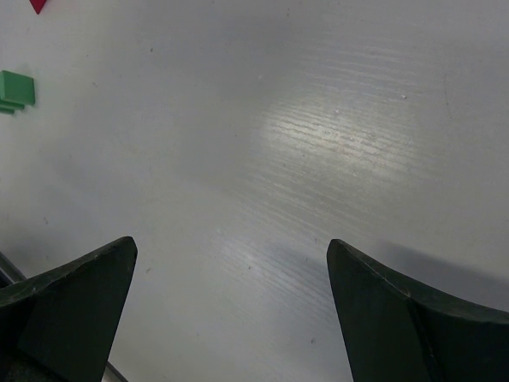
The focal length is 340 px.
Operator: Does the green block at (8, 92) appear on the left or right relative to the tool tip?
Robot: Going by the photo, left.
Operator: Robot, how far forward along the gripper's pointing direction is the green block at (8, 92) from your fingertips?
Robot: Looks like 22.8 cm.
